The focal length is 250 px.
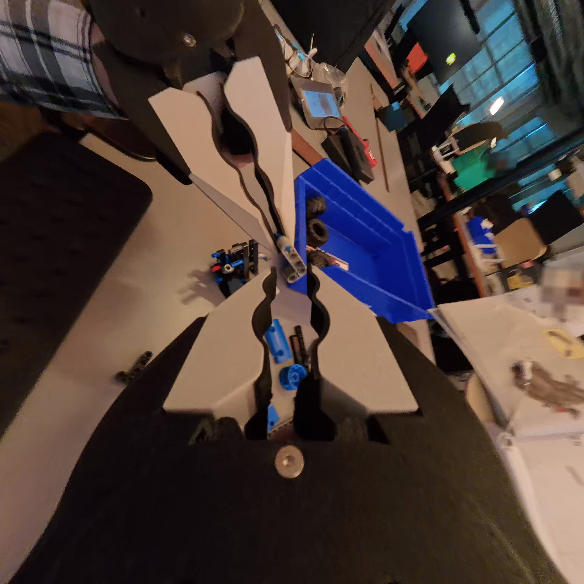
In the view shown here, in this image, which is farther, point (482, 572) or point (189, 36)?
point (189, 36)

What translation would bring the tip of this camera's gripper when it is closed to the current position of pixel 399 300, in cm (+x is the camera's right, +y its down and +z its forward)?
(16.8, 2.8, 23.1)

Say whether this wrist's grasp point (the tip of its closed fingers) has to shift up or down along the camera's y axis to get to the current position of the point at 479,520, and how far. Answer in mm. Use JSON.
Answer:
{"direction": "down", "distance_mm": 54}

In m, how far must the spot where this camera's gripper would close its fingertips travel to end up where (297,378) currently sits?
0.21

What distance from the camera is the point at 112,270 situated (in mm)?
236

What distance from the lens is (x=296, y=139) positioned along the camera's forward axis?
1.719 ft

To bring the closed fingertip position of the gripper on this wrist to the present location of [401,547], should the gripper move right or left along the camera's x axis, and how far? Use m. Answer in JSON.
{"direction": "right", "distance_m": 0.017}

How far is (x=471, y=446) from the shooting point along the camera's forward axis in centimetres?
5.6

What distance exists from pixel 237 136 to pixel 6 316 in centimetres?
19.9

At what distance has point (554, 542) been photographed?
8.59 inches

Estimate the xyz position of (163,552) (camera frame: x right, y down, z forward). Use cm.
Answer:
(-2.0, 4.1, 3.9)

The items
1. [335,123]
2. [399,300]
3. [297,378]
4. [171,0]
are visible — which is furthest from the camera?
[335,123]

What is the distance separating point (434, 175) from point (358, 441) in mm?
2901

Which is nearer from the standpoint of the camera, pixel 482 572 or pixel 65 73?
pixel 482 572

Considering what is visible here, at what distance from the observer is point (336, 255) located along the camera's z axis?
49.8 cm

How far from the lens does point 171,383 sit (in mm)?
69

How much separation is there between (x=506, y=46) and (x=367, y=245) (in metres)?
7.72

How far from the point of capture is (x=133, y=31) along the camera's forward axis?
11.9 cm

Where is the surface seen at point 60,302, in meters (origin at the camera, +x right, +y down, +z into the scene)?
(-0.181, 0.008, 0.191)

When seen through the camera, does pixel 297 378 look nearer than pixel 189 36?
No

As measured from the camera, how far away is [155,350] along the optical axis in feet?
0.78

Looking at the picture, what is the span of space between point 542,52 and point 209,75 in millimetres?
8152

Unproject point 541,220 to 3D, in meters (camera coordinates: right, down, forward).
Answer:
(1.579, -0.455, 1.550)

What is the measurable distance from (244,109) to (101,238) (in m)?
0.18

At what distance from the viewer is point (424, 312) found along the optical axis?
1.389 ft

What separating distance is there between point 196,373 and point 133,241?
0.805 feet

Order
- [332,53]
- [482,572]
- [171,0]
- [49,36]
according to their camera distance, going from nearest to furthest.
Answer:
[482,572], [171,0], [49,36], [332,53]
